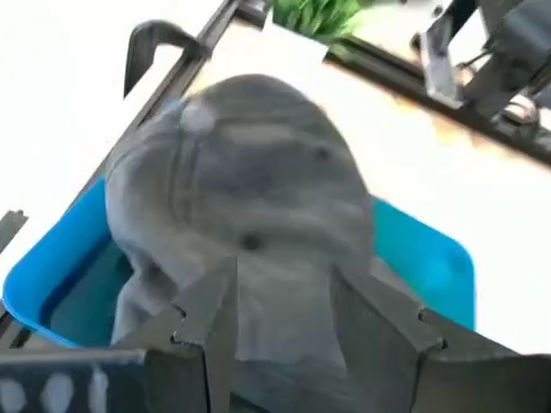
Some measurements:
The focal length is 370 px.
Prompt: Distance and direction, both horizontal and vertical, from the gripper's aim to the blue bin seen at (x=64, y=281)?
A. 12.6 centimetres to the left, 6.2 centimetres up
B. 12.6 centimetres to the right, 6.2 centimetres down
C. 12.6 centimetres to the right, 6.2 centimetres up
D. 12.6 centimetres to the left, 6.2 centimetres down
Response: D

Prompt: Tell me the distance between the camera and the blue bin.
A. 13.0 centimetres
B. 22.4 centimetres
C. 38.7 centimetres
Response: B

